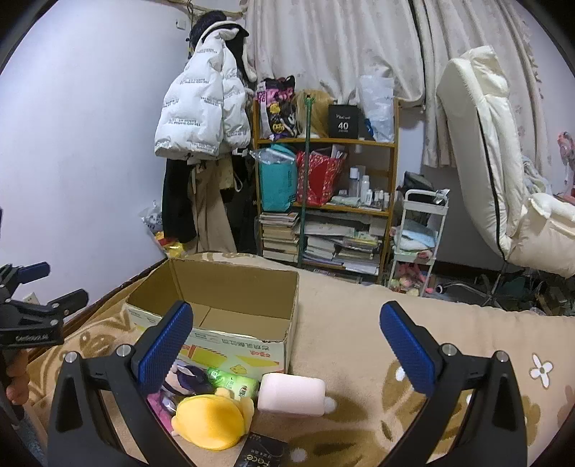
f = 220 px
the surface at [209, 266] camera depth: 36.8 cm
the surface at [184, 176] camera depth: 100.4 cm
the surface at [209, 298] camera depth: 40.1 cm
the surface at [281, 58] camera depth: 97.8 cm
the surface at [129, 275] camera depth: 107.9 cm
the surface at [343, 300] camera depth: 44.8 cm
